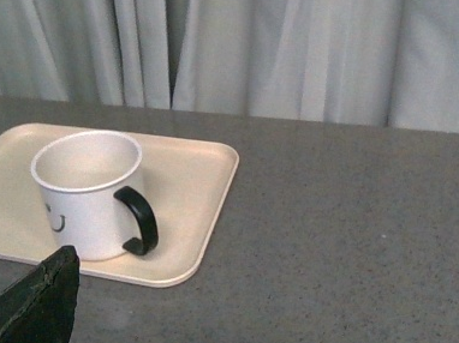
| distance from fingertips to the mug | 392 mm |
